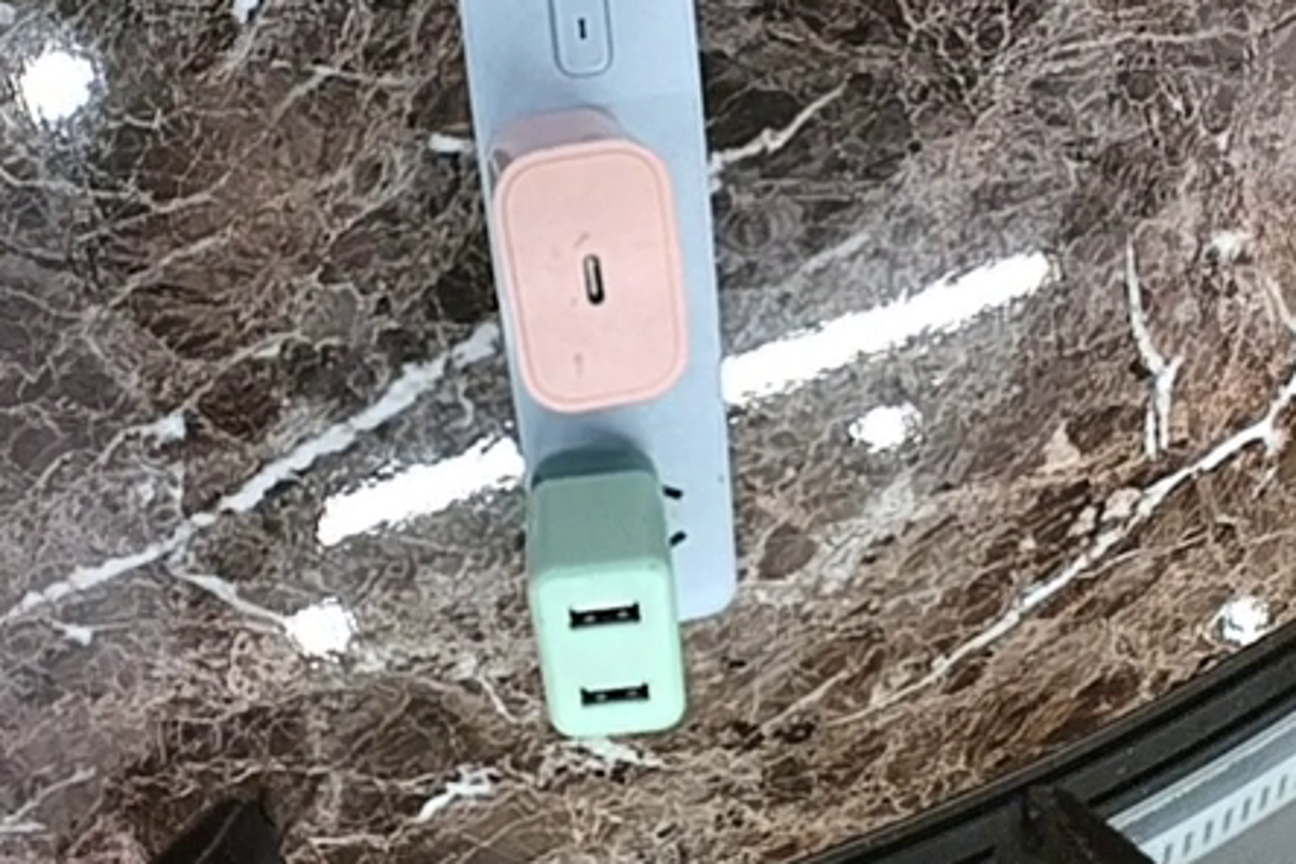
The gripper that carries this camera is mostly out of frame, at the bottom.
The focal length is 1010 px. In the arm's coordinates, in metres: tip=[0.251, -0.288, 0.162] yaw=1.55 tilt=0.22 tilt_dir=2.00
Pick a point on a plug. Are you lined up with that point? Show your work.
Plug: at (602, 585)
Spot straight below the gripper: (530, 411)
Offset right in the picture ~ 0.006 m
Offset up in the picture ~ -0.014 m
Picture right, in the arm's axes = (cos(yaw), sin(yaw)) = (cos(1.55), sin(1.55)) = (0.021, 1.000)
Picture up, in the arm's axes = (-sin(yaw), cos(yaw)) = (-1.000, 0.021)
Move = offset right * picture right + offset up * picture up = 0.006 * (0.021, 1.000) + (-0.014) * (-1.000, 0.021) = (0.014, 0.006) m
New position = tip + move = (0.251, -0.288) + (0.014, 0.006) = (0.265, -0.282) m
Length of the move = sqrt(0.014**2 + 0.006**2) = 0.015 m
Lined up (within 0.02 m)? 0.015 < 0.02, so yes
